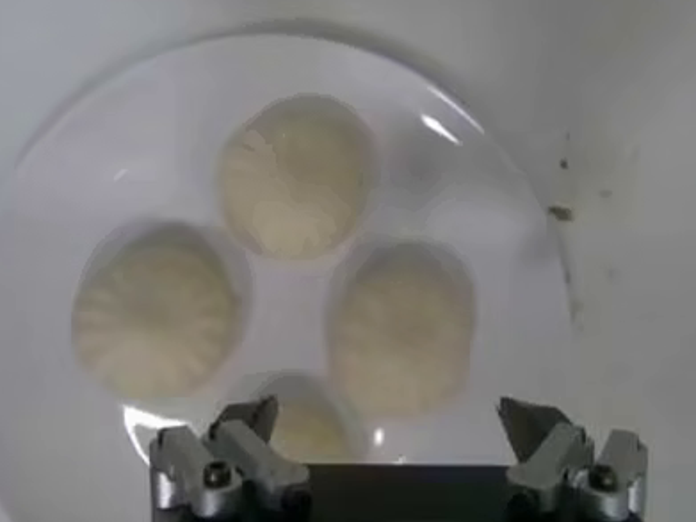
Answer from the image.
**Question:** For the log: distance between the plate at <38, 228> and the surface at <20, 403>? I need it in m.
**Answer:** around 0.088 m

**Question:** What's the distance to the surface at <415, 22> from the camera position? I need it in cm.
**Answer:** around 31.9 cm

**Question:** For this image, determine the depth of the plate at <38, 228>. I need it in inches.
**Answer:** around 11.5 in

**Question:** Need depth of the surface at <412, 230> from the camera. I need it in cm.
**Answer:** around 30.9 cm

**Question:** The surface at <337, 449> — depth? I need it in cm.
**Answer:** around 30.1 cm

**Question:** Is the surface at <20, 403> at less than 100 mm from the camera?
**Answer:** no

